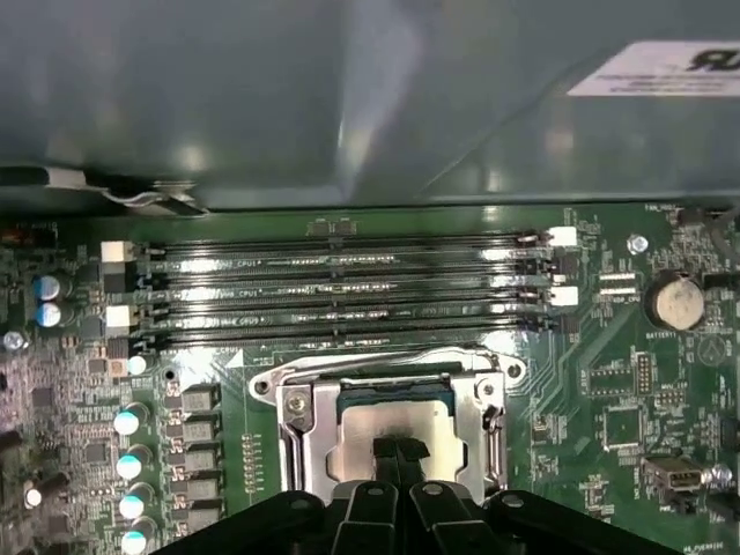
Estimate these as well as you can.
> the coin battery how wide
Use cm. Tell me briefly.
I'd estimate 2.3 cm.
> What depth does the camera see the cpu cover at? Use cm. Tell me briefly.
It's 16.2 cm away.
